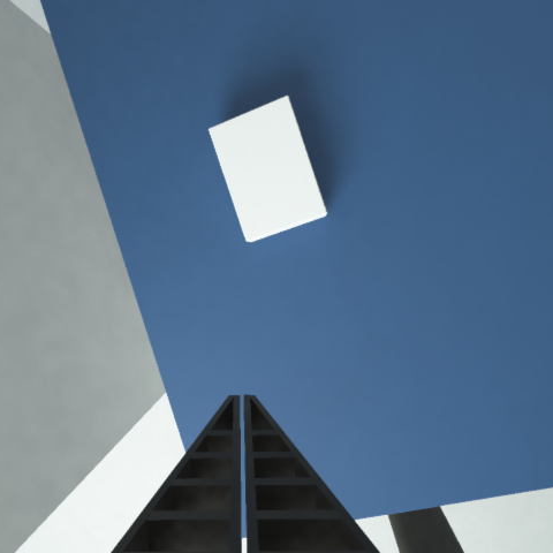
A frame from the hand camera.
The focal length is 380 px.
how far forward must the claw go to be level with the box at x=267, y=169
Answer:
Around 25.8 cm
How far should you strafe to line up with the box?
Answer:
Right: 2.6 cm
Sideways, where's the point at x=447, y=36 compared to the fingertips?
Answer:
Right: 18.7 cm
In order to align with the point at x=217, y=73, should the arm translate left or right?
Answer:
Left
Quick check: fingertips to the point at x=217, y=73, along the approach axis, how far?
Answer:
Around 32.5 cm
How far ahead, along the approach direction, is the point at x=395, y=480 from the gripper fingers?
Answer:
Around 20.8 cm
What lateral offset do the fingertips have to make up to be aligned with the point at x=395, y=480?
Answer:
Right: 15.8 cm
